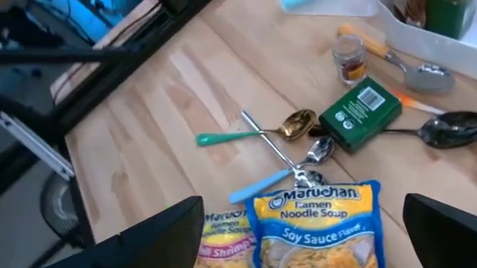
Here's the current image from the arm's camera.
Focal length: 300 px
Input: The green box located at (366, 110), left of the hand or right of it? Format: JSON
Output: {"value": "right"}
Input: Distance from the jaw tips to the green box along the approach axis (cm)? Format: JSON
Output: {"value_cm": 24.8}
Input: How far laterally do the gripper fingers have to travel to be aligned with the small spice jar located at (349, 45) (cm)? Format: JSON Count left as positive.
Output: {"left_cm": -7.0}
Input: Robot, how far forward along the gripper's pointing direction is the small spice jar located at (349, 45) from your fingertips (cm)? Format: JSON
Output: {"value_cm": 28.9}
